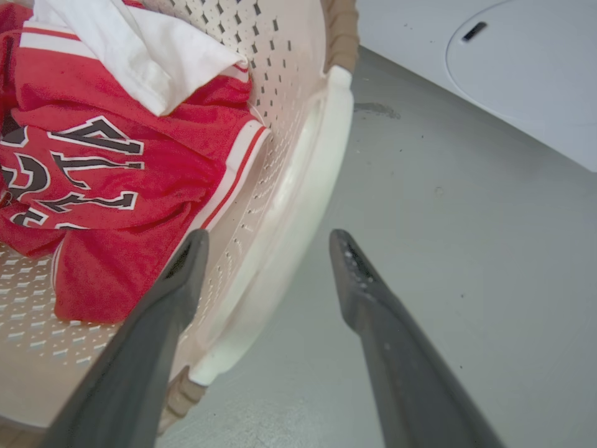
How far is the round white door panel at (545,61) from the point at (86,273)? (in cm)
distance from the round white door panel at (545,61) to the point at (86,273) is roughly 31.7 centimeters
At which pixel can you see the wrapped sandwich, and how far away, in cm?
I can't tell, because I don't see any wrapped sandwich.
